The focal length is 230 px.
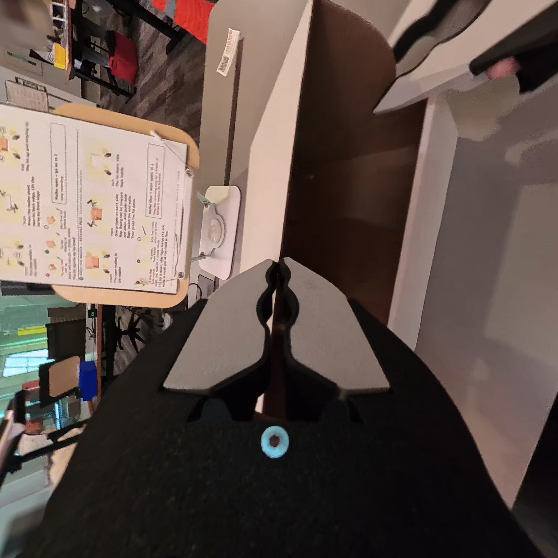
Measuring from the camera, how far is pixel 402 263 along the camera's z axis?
207 millimetres

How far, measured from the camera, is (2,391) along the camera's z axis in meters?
4.424

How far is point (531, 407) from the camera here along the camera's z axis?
0.220 m

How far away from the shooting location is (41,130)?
14.97 inches

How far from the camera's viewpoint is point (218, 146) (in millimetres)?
601

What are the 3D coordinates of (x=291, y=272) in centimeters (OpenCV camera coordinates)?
(0.6, -0.3, 11.1)

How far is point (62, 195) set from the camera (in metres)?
0.401

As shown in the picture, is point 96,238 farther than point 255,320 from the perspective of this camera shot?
Yes

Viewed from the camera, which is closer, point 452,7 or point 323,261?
point 452,7

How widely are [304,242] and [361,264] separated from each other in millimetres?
99

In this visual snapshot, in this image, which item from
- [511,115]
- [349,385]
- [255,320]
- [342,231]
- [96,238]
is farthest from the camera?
[96,238]

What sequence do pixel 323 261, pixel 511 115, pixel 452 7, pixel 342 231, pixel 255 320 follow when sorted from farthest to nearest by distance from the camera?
pixel 323 261
pixel 342 231
pixel 511 115
pixel 452 7
pixel 255 320

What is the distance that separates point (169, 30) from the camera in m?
2.160

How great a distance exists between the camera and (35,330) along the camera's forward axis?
4.673m

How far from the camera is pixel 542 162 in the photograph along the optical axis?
21.2 cm

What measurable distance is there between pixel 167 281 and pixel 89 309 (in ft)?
7.115

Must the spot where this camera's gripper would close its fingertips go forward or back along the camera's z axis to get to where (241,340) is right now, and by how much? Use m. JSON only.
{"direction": "back", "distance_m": 0.066}

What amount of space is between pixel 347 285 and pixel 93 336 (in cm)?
266.1

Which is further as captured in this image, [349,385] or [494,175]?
[494,175]

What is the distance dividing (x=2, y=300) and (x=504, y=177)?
6980 mm

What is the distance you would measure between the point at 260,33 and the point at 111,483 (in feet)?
2.256

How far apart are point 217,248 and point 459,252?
0.500 meters

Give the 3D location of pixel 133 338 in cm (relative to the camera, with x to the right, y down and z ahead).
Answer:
(-197.6, 80.3, 318.0)

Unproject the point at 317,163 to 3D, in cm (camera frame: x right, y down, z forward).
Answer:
(5.2, -15.4, 31.1)

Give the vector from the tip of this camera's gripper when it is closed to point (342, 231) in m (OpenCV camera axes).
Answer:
(0.094, -0.059, 0.198)

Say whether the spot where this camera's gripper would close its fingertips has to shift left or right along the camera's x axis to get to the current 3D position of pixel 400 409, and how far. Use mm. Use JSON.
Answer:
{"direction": "right", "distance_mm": 32}

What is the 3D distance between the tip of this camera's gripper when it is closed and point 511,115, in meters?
0.281
